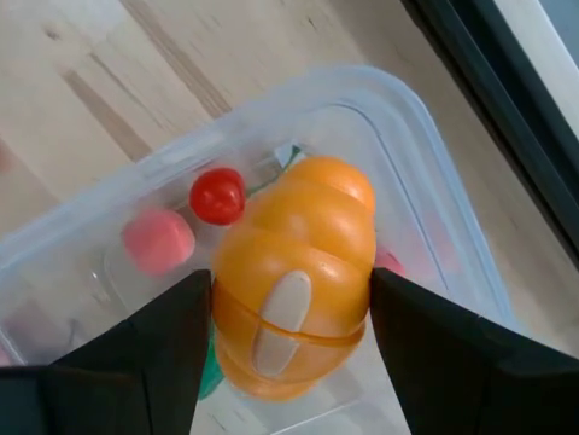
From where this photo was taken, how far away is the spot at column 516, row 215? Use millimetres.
198 mm

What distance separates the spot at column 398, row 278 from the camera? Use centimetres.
10.0 cm

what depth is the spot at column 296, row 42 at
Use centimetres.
17.5 cm

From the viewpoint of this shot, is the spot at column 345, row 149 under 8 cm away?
no

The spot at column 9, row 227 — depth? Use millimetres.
192 mm

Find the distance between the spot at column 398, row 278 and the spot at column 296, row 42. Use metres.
0.122 m

